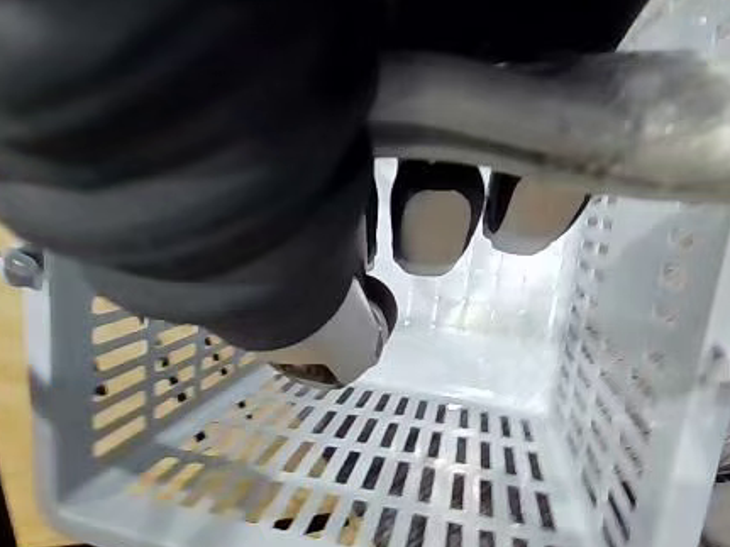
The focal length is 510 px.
Taking depth into account, the spot at x=424, y=124 and the spot at x=241, y=546 are 21.9 cm apart.
Of the spot at x=127, y=503 and the spot at x=500, y=341, the camera is farther from the spot at x=500, y=341.
Looking at the spot at x=424, y=124 and the spot at x=283, y=507, the one further back is the spot at x=283, y=507.
Measured from the camera, the spot at x=58, y=498 is 22.6 cm away.
The distance of the spot at x=649, y=173 from the spot at x=127, y=503 is about 25.4 cm.
